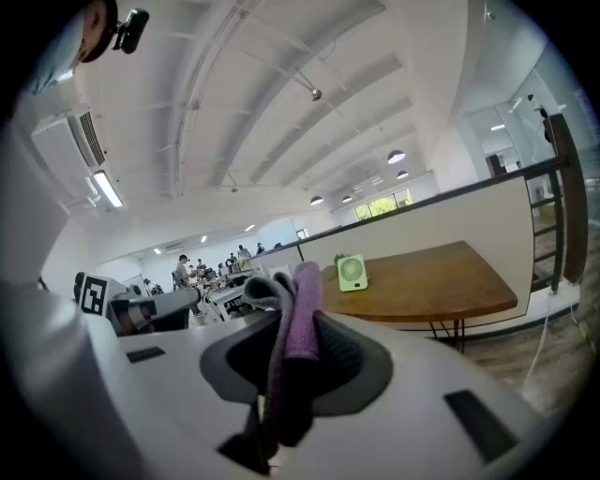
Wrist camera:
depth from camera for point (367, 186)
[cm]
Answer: 547.2 cm
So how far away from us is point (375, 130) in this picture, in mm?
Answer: 3390 mm
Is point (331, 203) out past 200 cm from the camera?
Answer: yes
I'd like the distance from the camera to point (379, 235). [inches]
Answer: 34.4 in
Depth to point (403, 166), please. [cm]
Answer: 456.0 cm
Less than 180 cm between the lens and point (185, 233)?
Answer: no
